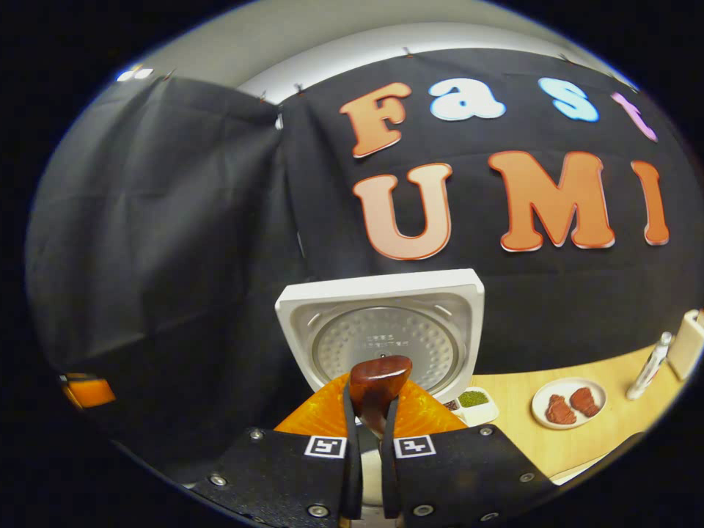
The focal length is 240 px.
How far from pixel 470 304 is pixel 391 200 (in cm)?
58.2

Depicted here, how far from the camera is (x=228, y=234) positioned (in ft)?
2.133

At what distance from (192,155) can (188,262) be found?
0.392m

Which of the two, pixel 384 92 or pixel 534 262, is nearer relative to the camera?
pixel 534 262

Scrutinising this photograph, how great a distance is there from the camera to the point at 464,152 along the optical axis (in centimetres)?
55.4

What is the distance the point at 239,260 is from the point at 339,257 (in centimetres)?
37.8

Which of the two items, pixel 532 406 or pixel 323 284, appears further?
pixel 532 406

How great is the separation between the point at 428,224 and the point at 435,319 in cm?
50.0

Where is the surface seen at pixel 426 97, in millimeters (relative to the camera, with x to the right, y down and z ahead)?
(235, -640, 568)

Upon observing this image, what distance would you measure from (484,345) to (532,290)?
25.1cm

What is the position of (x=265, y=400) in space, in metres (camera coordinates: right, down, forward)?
(-0.304, 0.516, 0.630)

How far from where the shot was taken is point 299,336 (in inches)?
10.17

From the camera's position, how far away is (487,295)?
599mm

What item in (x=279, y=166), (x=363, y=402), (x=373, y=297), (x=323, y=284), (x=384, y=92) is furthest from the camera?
(x=279, y=166)

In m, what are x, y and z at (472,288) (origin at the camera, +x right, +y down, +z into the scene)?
(0.121, 0.028, 0.213)

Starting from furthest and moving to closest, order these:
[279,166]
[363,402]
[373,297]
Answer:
[279,166] > [373,297] > [363,402]

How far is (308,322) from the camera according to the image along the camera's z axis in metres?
0.257

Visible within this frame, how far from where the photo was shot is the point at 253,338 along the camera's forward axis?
0.670 m

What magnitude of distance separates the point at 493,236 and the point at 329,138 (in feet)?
2.396

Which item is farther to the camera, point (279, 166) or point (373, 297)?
point (279, 166)

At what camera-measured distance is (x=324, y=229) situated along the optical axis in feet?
2.968

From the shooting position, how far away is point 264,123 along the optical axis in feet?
2.799

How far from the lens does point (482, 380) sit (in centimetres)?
49.9
